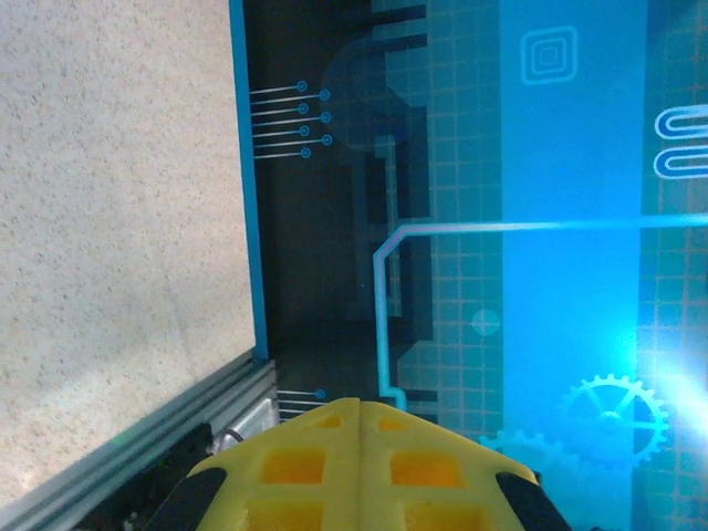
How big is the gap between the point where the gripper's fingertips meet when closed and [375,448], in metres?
0.025

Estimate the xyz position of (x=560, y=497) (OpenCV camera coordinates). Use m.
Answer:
(0.335, 0.378, 0.692)

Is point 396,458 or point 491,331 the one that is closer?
point 396,458

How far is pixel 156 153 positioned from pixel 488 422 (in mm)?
633

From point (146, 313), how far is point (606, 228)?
631mm

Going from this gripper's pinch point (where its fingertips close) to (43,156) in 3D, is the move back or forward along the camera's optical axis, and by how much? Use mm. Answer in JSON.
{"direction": "forward", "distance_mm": 278}

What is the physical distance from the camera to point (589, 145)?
621 millimetres

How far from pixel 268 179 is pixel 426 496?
0.741m

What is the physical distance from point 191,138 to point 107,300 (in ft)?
0.817

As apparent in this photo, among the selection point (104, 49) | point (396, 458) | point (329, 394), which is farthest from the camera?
point (329, 394)

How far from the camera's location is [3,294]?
33.6 cm

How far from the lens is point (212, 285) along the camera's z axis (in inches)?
24.15

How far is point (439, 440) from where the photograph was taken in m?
0.071

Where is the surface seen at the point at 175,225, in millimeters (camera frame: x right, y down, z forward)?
(-223, -50, 537)

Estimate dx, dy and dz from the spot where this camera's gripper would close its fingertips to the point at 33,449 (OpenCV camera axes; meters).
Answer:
(-0.269, 0.120, 0.264)

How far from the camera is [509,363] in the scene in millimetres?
687

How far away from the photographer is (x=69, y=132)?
39.5 centimetres

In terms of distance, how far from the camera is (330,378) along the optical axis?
0.770 m

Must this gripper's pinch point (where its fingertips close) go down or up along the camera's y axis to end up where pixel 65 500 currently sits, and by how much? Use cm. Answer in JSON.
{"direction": "down", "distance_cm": 17.9}

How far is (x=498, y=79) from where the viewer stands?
0.643m

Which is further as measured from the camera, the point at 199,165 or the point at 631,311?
the point at 631,311

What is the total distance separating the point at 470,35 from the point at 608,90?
0.214 metres

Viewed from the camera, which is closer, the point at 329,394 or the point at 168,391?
the point at 168,391

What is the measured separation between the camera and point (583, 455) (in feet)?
2.214

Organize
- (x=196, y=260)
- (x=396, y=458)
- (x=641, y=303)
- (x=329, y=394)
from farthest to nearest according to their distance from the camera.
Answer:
(x=329, y=394) > (x=641, y=303) > (x=196, y=260) > (x=396, y=458)

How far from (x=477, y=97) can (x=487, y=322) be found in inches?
13.75

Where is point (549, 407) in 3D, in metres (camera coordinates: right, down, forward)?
(0.310, 0.227, 0.679)
